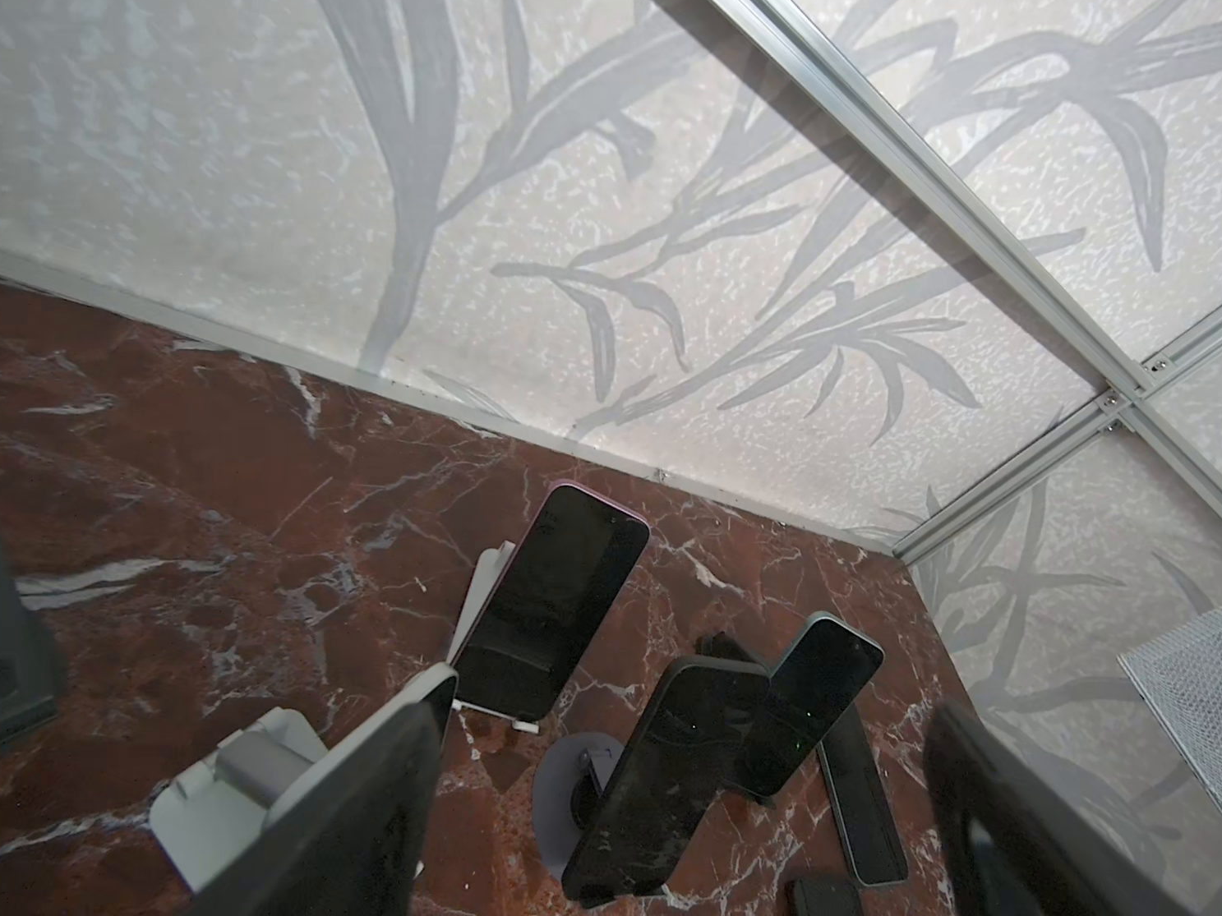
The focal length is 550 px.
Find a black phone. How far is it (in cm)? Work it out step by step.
Pixel: (830, 660)
Endpoints: (742, 786), (853, 629)
Size in pixels = √((853 - 742)² + (786 - 629)²) = 192 px
Physical size ≈ 14.5 cm
Depth = focal length × physical size / size in pixels = 550 × 14.5 / 192 = 41.5 cm
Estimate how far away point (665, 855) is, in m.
0.323
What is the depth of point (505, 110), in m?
0.387
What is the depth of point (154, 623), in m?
0.293
